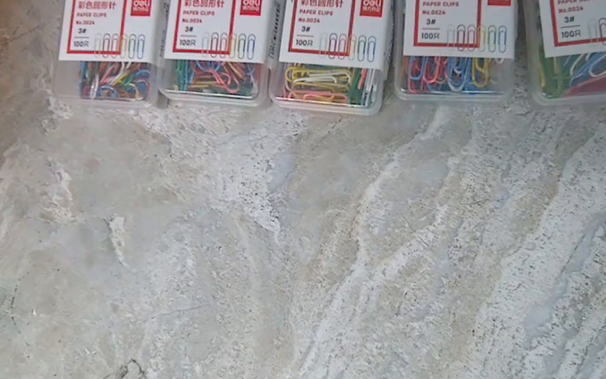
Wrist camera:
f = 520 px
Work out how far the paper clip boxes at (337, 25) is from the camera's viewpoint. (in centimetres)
23.6
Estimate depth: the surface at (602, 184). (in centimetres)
23.6
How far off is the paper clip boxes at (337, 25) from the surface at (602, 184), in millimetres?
139
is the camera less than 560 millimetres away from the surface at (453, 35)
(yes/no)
yes
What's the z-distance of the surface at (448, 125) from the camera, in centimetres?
25.0
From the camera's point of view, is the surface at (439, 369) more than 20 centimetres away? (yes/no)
yes
